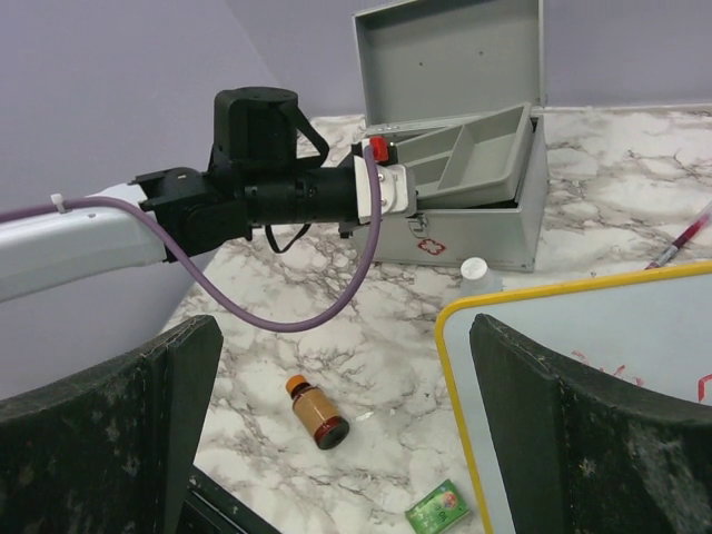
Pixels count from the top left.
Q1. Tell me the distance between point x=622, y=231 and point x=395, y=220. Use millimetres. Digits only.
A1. 279

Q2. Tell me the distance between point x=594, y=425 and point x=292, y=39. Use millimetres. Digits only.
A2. 924

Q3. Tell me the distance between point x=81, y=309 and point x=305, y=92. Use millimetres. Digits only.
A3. 619

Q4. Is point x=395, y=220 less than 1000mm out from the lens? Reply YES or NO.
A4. YES

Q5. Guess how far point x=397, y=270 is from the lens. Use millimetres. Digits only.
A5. 643

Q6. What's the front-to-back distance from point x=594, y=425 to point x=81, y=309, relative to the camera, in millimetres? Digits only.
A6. 649

